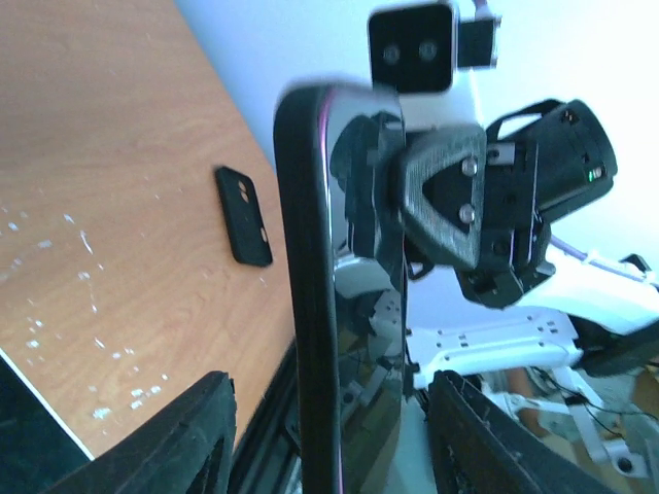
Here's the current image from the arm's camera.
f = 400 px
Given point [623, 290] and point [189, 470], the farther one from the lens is point [623, 290].
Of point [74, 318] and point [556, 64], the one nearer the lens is point [74, 318].
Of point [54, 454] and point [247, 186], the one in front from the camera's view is point [54, 454].
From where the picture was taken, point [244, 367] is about 46 cm away.
